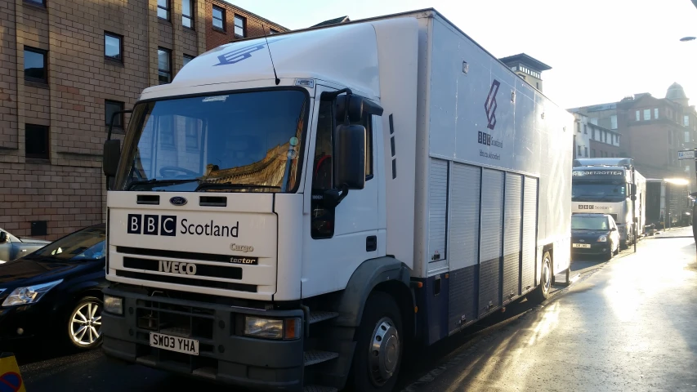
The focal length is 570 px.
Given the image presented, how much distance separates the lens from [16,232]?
63.1 feet

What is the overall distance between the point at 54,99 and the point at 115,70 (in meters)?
2.84

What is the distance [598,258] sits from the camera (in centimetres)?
1988

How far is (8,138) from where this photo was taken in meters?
19.1

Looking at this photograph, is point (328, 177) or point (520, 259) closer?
point (328, 177)

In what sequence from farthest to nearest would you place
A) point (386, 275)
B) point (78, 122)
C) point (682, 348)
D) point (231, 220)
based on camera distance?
point (78, 122) → point (682, 348) → point (386, 275) → point (231, 220)

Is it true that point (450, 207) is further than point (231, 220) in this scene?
Yes

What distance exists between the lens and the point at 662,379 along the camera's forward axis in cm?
575

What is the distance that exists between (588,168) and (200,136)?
2214 centimetres

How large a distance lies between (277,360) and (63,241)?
16.3ft

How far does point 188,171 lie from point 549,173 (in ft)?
23.9

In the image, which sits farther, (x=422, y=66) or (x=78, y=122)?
(x=78, y=122)

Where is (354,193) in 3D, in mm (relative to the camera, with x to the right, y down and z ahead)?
(46, -23, 4590)

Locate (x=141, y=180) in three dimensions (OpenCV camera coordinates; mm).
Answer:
(-1661, -121, 4559)

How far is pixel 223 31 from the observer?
1073 inches

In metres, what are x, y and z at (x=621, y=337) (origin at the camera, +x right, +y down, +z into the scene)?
(3.64, 1.89, 7.57)

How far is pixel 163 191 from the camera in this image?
436 centimetres

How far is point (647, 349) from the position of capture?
22.9 ft

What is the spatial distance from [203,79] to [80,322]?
3538mm

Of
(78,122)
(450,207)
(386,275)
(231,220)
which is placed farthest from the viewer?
(78,122)

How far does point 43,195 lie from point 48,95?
11.7 ft

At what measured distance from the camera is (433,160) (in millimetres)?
5438

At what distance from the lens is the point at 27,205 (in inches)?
765
